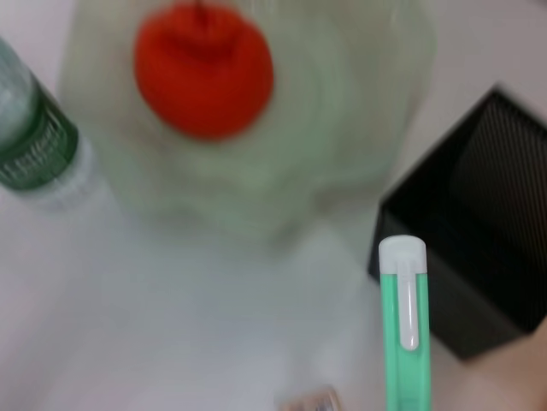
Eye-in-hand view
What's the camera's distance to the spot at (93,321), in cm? The spot at (93,321) sits about 32.0 cm away.
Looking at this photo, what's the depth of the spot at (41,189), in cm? Approximately 31.1 cm.
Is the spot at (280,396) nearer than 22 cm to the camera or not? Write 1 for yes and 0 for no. 0
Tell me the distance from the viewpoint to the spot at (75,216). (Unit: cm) The spot at (75,216) sits about 34.5 cm away.
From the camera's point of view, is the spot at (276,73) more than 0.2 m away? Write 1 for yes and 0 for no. 1
